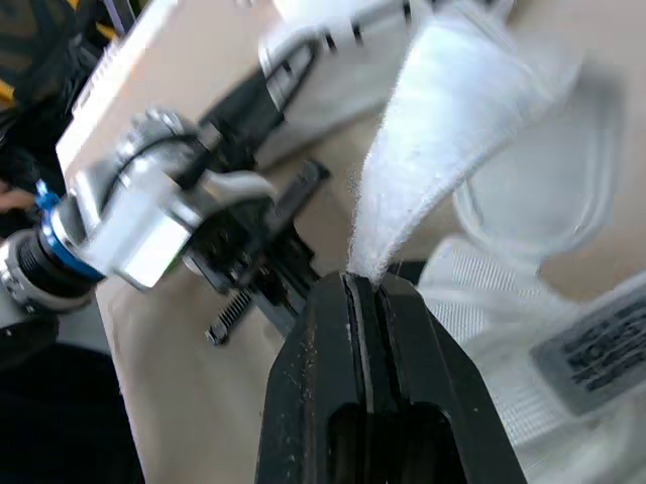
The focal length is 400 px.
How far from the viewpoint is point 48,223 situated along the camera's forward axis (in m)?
0.256

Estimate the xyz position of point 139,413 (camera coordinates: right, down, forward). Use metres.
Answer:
(-0.140, 0.129, 0.301)

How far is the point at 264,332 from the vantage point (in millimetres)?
252

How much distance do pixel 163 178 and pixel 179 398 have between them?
0.182 meters

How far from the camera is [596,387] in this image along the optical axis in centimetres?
10.8

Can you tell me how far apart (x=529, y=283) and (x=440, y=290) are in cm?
3.3

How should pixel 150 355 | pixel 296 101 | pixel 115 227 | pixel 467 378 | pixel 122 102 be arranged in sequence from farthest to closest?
pixel 122 102 → pixel 150 355 → pixel 296 101 → pixel 115 227 → pixel 467 378

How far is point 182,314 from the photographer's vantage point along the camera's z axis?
0.312 meters

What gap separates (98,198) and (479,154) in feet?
0.786

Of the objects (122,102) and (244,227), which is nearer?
(244,227)

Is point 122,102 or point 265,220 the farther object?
point 122,102

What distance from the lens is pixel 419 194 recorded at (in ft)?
0.242

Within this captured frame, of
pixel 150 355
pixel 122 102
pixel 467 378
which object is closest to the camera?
pixel 467 378

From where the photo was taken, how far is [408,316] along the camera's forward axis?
71 mm

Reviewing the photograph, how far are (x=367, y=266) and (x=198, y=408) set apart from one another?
0.757ft

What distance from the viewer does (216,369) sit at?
267mm

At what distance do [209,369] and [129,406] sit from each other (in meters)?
0.096

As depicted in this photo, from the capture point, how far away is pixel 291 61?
0.228m

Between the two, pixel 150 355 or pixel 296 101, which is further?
pixel 150 355

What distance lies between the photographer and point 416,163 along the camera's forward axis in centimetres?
7.5

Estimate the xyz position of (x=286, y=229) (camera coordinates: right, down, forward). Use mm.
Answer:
(-18, -8, 194)

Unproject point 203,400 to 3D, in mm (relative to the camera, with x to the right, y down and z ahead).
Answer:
(-80, 105, 265)

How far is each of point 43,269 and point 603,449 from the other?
306mm
